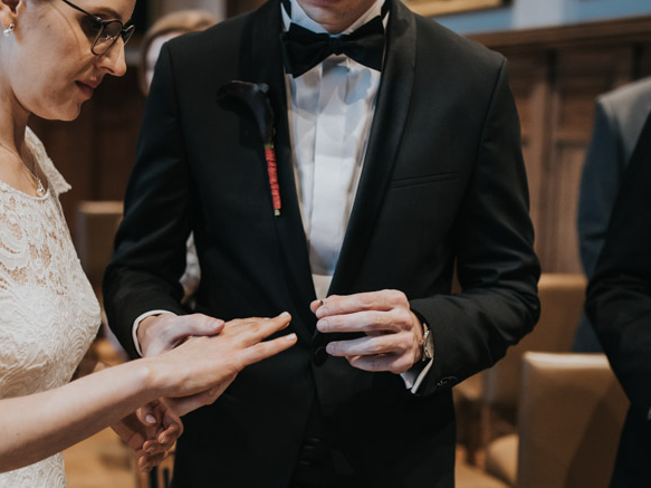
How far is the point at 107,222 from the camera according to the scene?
4594 mm

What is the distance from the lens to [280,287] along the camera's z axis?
1377 millimetres

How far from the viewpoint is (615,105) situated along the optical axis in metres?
3.11

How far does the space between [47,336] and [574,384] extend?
1502 millimetres

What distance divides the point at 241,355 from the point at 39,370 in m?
0.36

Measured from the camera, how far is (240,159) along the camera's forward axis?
1399mm

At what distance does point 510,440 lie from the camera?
3351mm

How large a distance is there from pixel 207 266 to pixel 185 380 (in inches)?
12.6

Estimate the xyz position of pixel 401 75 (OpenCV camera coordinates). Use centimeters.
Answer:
(11, -26, 141)

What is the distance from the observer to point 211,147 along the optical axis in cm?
141

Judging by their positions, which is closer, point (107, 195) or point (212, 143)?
point (212, 143)

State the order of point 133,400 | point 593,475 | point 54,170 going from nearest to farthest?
point 133,400 < point 54,170 < point 593,475

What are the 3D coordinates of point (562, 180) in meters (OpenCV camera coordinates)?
(1.28, -0.35, 5.10)

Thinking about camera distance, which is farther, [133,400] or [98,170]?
[98,170]

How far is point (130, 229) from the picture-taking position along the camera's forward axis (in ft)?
4.77

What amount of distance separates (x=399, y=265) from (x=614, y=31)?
11.9 ft

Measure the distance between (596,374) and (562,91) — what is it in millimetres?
2994

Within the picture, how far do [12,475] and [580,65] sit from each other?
13.8ft

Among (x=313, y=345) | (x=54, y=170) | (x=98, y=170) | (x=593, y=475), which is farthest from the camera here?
(x=98, y=170)

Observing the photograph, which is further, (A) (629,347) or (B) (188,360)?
(A) (629,347)

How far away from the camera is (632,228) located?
1.75 meters

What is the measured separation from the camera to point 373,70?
1.44 meters

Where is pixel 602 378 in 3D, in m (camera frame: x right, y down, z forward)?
(0.70, 0.34, 2.39)
